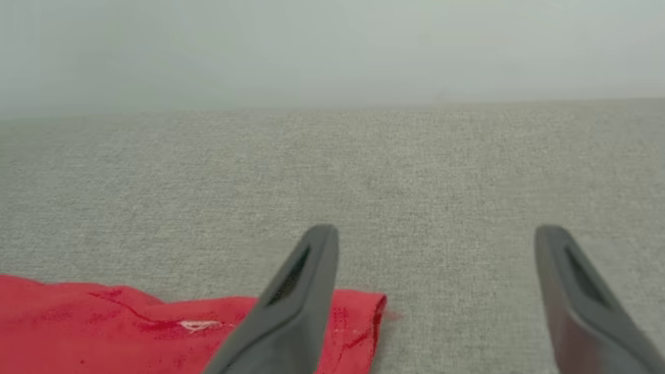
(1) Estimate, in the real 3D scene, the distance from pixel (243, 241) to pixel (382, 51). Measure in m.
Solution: 0.316 metres
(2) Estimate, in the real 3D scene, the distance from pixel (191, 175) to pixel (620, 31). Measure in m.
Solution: 0.412 metres
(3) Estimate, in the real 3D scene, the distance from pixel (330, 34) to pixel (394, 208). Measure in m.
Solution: 0.302 metres
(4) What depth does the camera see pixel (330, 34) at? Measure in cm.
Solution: 51.8 centimetres
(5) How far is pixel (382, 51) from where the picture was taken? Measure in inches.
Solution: 20.4 inches
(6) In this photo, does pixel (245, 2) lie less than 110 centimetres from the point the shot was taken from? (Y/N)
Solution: Y
